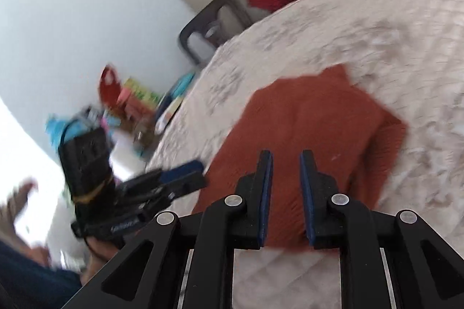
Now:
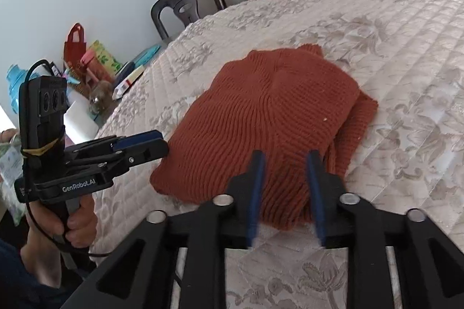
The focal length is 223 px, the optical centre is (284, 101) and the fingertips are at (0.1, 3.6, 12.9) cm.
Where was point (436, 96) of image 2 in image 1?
out of view
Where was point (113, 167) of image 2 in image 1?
[154, 205]
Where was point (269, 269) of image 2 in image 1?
[309, 295]
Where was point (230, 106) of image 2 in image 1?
[263, 136]
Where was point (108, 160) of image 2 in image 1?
[150, 199]
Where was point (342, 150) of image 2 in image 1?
[373, 181]
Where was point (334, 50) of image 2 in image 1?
[362, 64]
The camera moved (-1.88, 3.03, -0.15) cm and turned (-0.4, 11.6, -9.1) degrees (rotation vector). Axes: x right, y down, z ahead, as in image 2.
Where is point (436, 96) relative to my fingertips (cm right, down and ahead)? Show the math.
Match in image 1: out of view, so can't triangulate
Estimated depth ≈ 17.1 cm
Right of the camera ≈ 14.0 cm
Down from the camera ≈ -0.5 cm
From the fingertips = (right, down, depth) - fingertips = (14.0, -0.5, 17.1) - (0.1, 3.6, 12.9) = (13.9, -4.1, 4.2) cm
Would closing now pinch that exact spot? no
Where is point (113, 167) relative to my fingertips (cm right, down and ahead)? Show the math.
Match in image 1: (154, 205)
Lens distortion: too large to triangulate
Estimated depth ≈ 13.3 cm
Right of the camera ≈ -13.6 cm
Down from the camera ≈ 5.3 cm
From the fingertips = (right, down, depth) - fingertips = (-13.6, 5.3, 13.3) - (0.1, 3.6, 12.9) = (-13.7, 1.7, 0.4) cm
Would closing now pinch that exact spot? no
